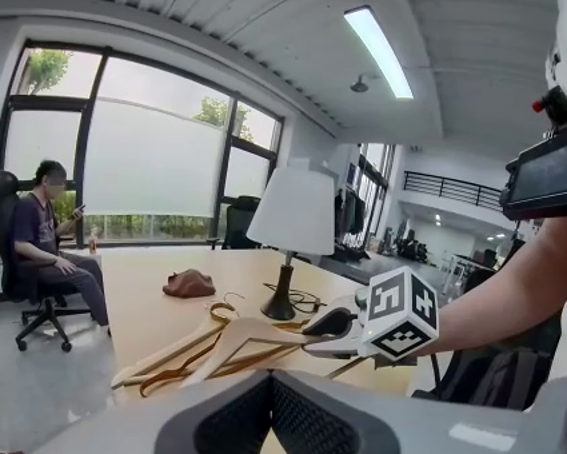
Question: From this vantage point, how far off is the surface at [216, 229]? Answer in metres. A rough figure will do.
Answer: 2.7m

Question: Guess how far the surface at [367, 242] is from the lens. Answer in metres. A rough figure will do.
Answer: 5.2m

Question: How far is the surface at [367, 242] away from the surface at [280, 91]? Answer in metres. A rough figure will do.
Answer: 4.1m

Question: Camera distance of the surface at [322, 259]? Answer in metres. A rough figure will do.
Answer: 3.7m

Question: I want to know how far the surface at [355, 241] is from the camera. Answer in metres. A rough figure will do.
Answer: 5.1m

